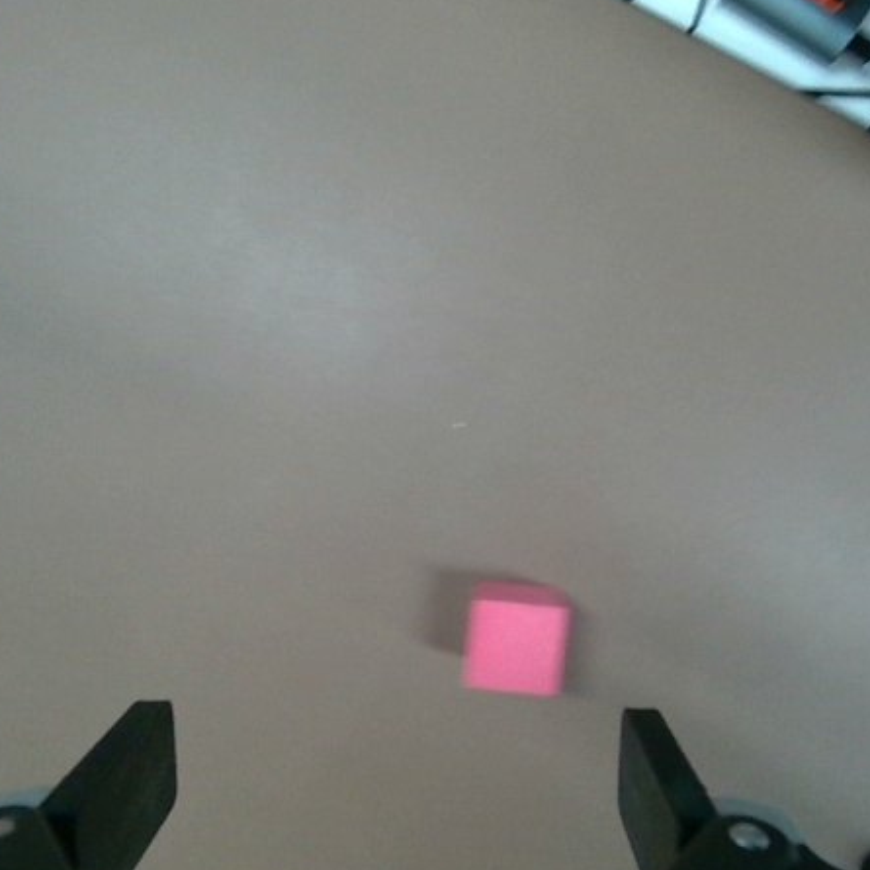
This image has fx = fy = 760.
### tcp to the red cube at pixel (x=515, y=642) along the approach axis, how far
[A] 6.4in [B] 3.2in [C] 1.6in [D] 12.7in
D

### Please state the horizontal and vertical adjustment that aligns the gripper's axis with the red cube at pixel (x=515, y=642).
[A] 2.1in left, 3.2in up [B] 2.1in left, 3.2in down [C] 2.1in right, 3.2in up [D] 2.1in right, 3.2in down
D

